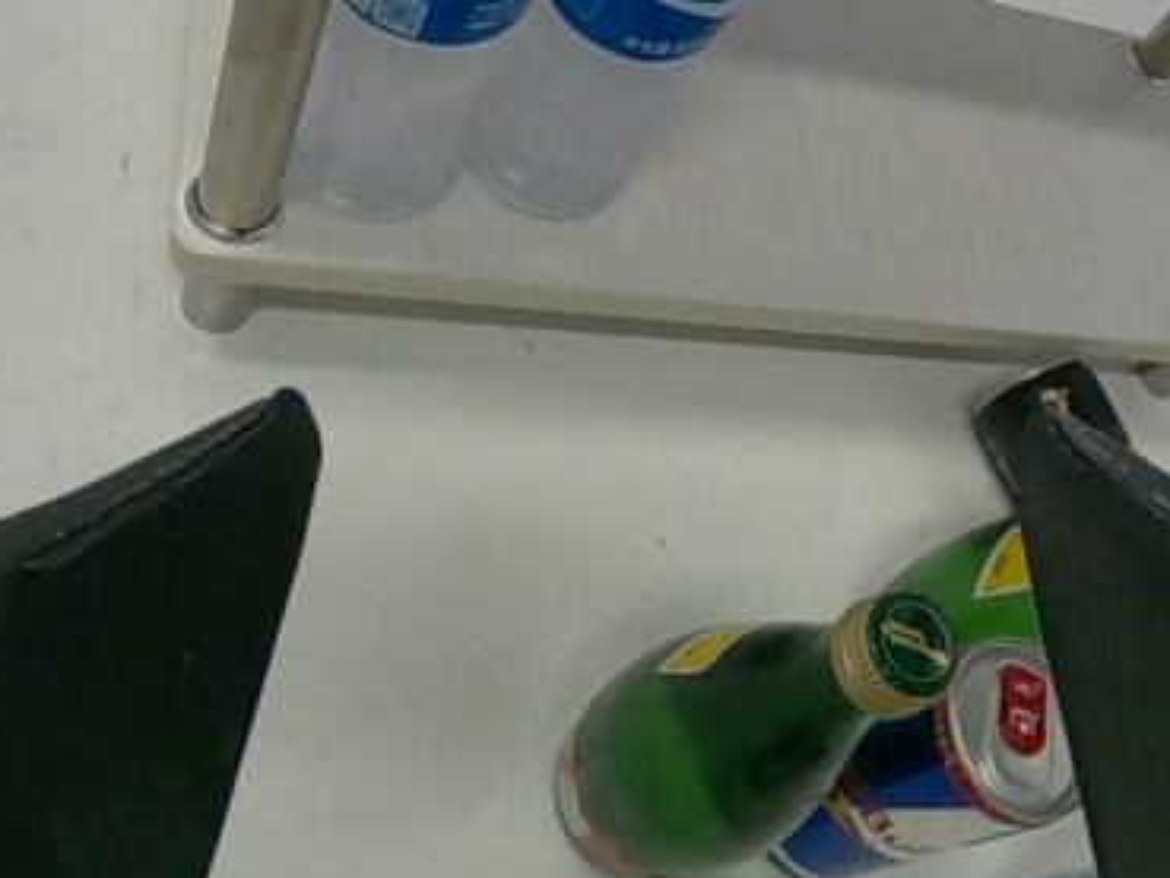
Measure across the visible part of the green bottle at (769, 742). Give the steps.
True size ≈ 6.0 cm
Edge pixels: (678, 638), (820, 801)
Apparent size = √((820 - 678)² + (801 - 638)²) = 216 px
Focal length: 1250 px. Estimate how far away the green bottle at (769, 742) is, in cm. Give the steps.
Distance from the camera = focal length × true size / apparent size = 1250 × 6.0 / 216 = 34.7 cm
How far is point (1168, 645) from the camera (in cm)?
9.9
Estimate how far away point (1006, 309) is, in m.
0.537
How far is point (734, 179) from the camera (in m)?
0.507
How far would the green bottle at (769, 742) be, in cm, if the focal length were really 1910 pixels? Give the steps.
Distance from the camera = focal length × true size / apparent size = 1910 × 6.0 / 216 = 53.1 cm
